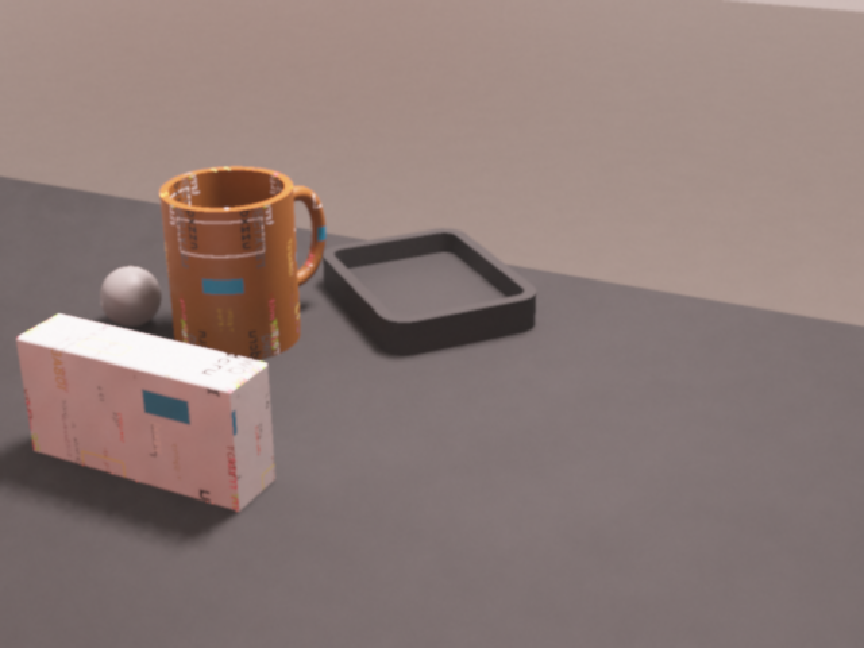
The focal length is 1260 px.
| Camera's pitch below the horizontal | 26 deg |
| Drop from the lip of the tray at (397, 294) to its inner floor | 1.6 cm |
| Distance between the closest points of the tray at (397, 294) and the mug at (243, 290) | 1.3 cm |
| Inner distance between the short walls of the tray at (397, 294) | 12.4 cm |
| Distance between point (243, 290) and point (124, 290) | 9.5 cm |
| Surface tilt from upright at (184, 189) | 0 deg |
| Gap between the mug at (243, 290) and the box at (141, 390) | 9.7 cm |
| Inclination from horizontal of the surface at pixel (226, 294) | 90 deg |
